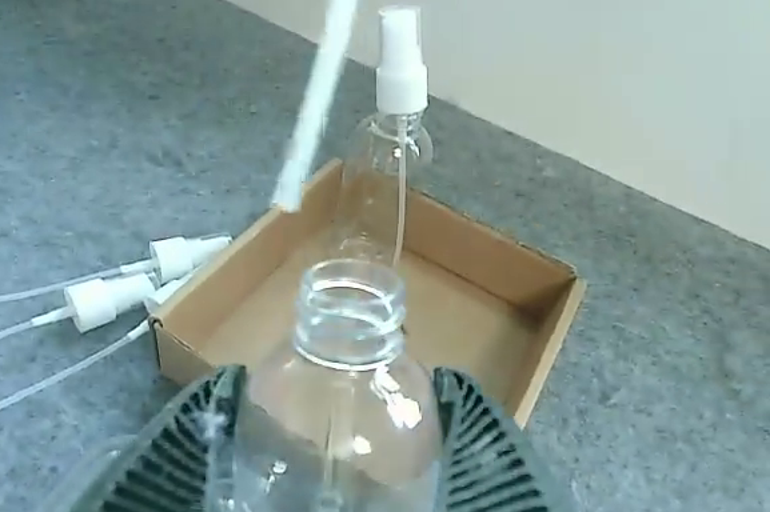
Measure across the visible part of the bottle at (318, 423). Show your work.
Physical size: about 3.7 cm
Edge pixels: (236, 418), (441, 432)
Size in pixels = sqrt((441 - 236)^2 + (432 - 418)^2) = 205 px
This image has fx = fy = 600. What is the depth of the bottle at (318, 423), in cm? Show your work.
Depth = focal length * physical size / size in pixels = 600 * 3.7 / 205 = 10.8 cm
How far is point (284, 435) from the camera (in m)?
0.105
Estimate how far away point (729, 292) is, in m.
0.381
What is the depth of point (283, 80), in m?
0.468
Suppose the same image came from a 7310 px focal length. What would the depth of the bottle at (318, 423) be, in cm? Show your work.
Depth = focal length * physical size / size in pixels = 7310 * 3.7 / 205 = 131.9 cm
